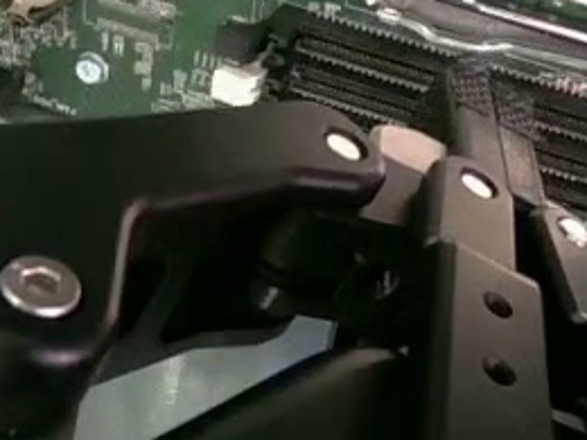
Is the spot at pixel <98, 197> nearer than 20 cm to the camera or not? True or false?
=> true
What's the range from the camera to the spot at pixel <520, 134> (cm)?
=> 14.1 cm
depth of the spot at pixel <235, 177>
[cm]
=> 9.7 cm
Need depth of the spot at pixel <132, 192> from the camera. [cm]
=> 8.8 cm
